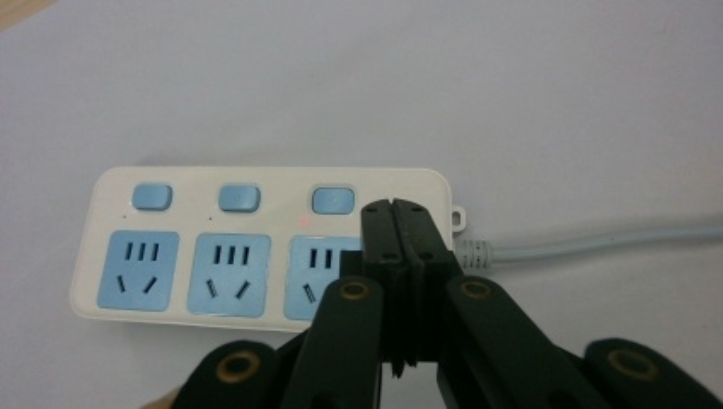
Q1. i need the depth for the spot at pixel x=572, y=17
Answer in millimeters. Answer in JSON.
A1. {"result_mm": 207}

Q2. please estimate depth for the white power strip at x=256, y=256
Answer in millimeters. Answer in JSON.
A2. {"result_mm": 157}

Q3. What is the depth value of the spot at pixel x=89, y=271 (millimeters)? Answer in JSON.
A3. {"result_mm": 164}

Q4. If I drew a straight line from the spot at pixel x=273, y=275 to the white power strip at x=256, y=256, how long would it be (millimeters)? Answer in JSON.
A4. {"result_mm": 11}

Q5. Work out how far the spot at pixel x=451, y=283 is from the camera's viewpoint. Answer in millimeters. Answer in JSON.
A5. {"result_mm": 76}

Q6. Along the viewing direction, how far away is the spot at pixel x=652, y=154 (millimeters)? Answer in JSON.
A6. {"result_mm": 183}

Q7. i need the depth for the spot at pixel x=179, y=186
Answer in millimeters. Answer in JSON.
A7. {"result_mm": 170}

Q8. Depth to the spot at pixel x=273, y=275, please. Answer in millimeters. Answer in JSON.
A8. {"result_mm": 154}

